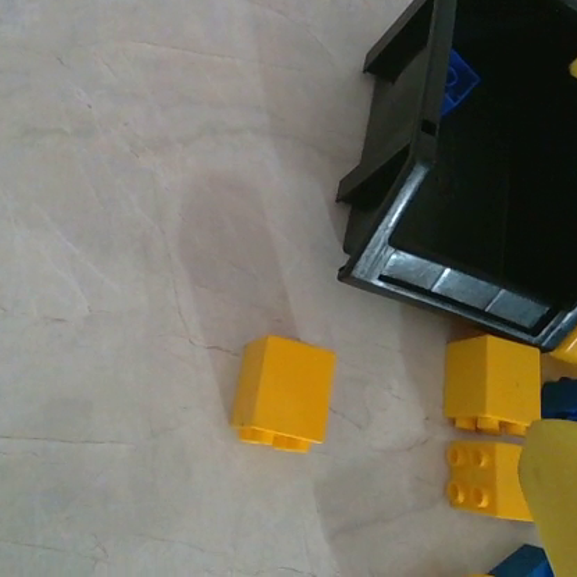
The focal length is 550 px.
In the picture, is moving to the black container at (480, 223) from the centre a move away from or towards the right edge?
towards
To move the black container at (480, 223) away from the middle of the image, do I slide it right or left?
right
